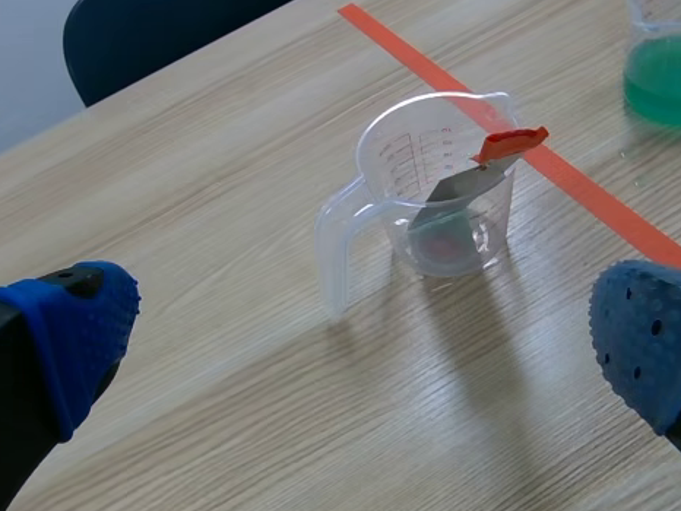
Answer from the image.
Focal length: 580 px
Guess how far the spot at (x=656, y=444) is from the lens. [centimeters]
28.8

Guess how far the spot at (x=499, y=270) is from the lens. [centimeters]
36.9

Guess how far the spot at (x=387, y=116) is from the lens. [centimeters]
35.4

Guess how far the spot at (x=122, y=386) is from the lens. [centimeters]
38.0

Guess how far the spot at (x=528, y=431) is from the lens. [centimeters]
30.6

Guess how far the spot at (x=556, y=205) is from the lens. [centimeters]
38.9

